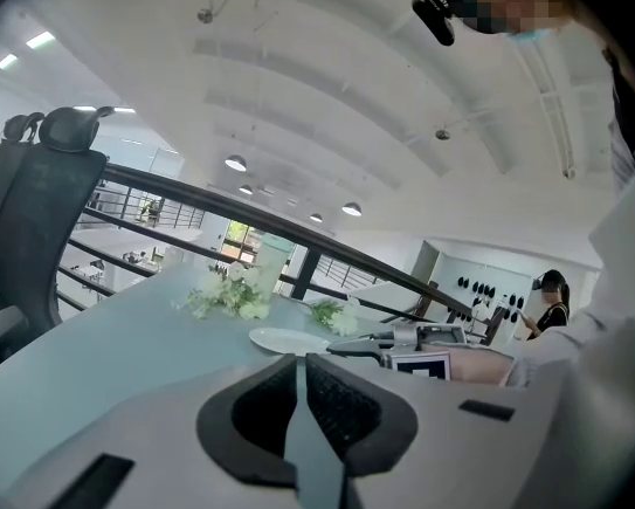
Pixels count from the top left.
- the surface at (412, 204) compared to the plate, nearer: plate
